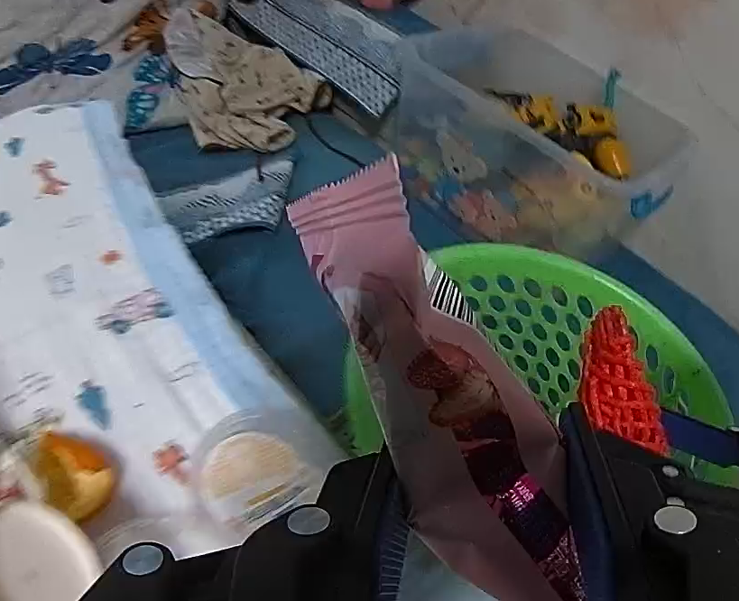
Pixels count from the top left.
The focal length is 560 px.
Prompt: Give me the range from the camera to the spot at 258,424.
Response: 288 mm

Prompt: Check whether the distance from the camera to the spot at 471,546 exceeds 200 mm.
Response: No

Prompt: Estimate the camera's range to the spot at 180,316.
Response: 329 mm

